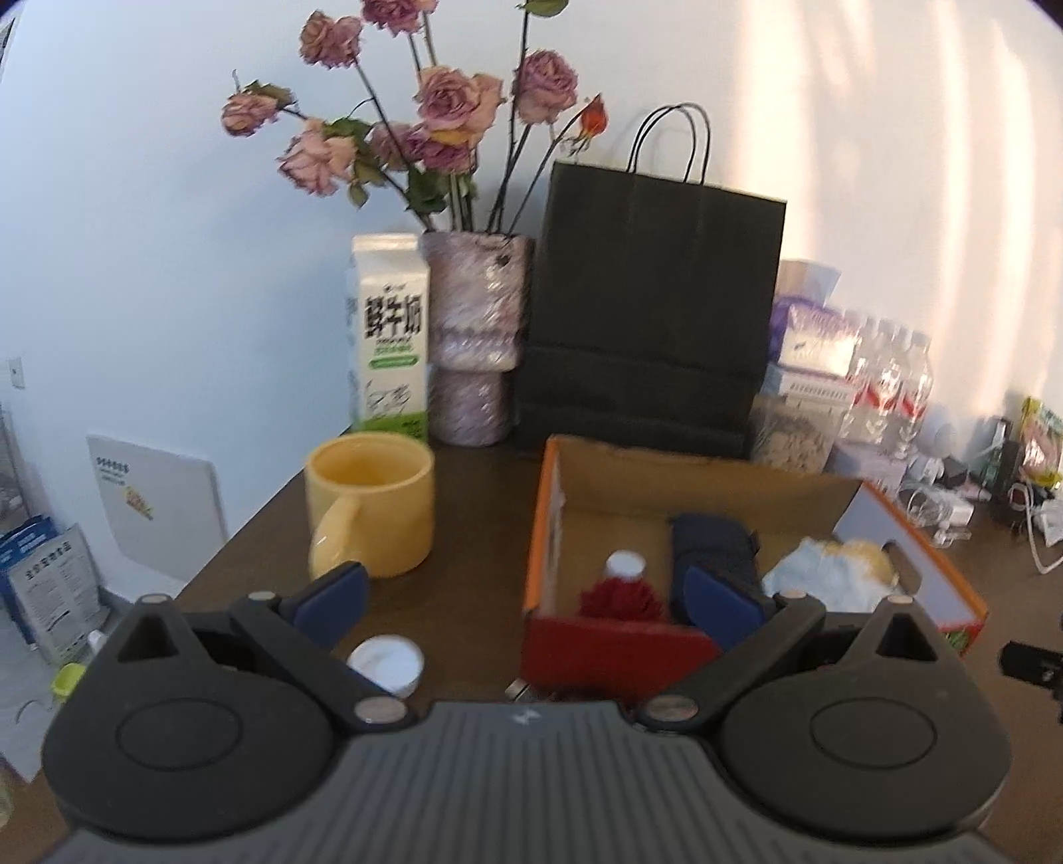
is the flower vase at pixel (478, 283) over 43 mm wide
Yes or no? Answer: yes
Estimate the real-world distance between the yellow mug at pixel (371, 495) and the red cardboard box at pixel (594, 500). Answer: Somewhere around 220 mm.
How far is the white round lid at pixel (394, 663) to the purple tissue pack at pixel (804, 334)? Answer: It comes to 484 mm.
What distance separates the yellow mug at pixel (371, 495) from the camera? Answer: It's roughly 314 mm from the lens.
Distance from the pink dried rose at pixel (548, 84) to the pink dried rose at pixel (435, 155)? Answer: Approximately 120 mm.
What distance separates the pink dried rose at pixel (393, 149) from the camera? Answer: Estimated at 452 mm.
